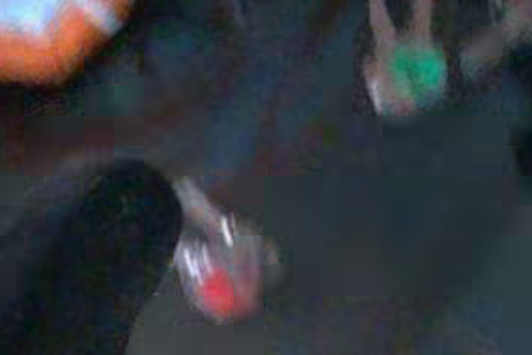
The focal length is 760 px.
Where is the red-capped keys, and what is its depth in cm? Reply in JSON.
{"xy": [215, 268], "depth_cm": 25.1}
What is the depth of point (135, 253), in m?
0.089
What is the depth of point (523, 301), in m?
0.261
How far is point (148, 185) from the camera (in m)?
0.093
